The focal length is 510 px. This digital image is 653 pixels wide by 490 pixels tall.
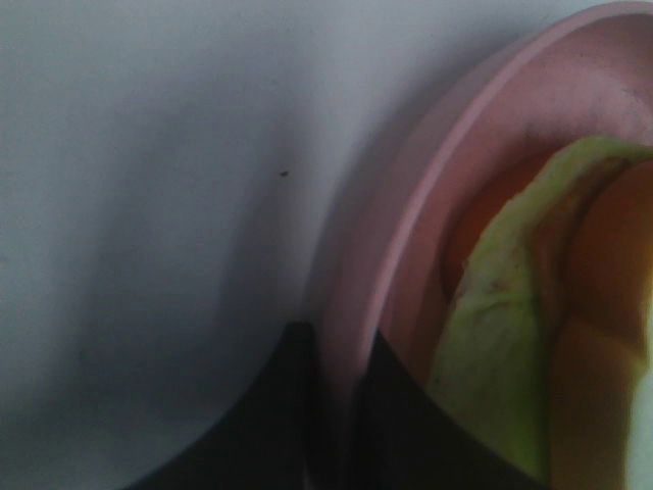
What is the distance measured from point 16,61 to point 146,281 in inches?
1.84

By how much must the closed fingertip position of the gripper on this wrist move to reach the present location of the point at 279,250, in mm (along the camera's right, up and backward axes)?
(-12, 25, -2)

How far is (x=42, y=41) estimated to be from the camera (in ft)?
0.31

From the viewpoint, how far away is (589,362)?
119 mm

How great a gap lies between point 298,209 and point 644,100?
0.398 feet

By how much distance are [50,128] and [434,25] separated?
0.342 feet

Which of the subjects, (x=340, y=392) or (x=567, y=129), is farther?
(x=567, y=129)

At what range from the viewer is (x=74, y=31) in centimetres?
9.6

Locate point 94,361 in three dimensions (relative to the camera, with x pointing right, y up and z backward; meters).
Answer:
(-0.046, -0.027, -0.101)

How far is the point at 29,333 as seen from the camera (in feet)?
0.31

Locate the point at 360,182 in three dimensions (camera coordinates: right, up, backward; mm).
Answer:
(9, 11, -135)

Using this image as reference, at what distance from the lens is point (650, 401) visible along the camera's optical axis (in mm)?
114

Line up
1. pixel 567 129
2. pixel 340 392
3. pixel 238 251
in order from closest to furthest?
pixel 340 392 < pixel 238 251 < pixel 567 129

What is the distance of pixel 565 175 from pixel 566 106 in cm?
3.2

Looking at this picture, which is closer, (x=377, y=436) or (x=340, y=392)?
(x=377, y=436)

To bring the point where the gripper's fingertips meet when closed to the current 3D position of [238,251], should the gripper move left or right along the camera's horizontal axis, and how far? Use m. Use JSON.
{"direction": "left", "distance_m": 0.020}

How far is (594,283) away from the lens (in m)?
0.12

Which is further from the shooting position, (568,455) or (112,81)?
(568,455)

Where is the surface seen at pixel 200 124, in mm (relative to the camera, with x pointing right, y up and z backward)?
(-27, 22, -110)

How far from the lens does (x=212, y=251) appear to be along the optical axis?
11.4 cm

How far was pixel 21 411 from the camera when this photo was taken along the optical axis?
0.312 feet

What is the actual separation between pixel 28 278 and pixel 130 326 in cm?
2.1

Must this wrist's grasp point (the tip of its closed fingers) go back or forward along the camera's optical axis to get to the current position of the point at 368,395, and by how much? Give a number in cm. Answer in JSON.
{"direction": "back", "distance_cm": 3.6}

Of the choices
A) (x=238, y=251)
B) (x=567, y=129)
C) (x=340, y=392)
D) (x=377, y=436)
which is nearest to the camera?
(x=377, y=436)

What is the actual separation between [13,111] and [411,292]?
0.09 metres

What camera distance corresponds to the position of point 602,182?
13.0 cm

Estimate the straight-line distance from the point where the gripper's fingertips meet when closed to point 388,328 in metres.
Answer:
0.02
